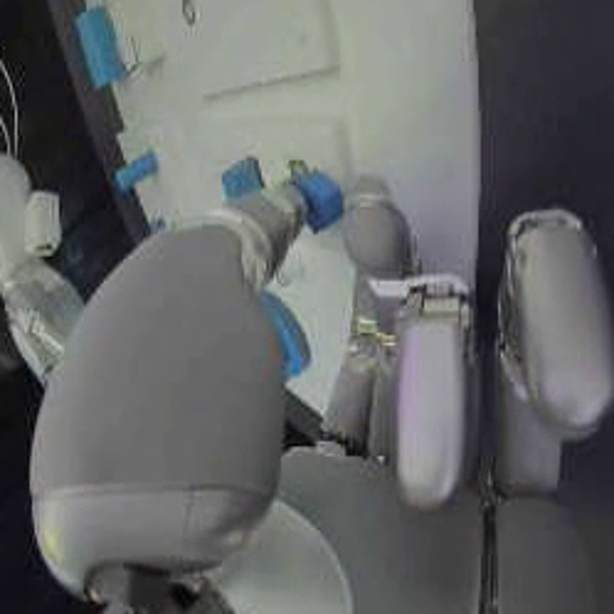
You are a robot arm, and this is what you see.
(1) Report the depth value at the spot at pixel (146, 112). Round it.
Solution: Depth: 0.25 m.
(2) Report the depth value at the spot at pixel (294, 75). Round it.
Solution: Depth: 0.12 m.
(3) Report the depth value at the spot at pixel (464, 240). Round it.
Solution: Depth: 0.11 m.
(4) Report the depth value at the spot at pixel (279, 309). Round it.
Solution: Depth: 0.23 m.
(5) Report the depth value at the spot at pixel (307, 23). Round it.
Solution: Depth: 0.10 m.
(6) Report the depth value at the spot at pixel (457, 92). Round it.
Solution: Depth: 0.09 m.
